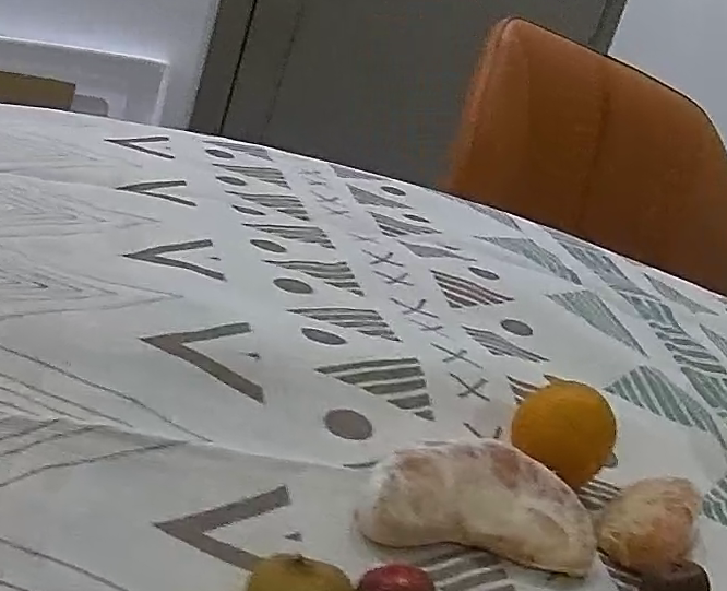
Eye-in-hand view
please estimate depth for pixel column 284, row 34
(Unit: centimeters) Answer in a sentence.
Along the camera's viewing axis, pixel column 284, row 34 is 173.6 cm out.
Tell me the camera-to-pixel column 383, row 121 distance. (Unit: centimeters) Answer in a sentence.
In this image, the depth of pixel column 383, row 121 is roughly 187.6 cm.
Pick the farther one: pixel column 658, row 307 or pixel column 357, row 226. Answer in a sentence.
Given pixel column 658, row 307 and pixel column 357, row 226, the farther one from the lens is pixel column 658, row 307.
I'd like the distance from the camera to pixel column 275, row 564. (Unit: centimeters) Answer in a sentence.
From where the picture was taken, pixel column 275, row 564 is about 19.0 cm away.
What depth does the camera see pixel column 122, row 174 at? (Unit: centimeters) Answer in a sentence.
In this image, the depth of pixel column 122, row 174 is roughly 44.6 cm.
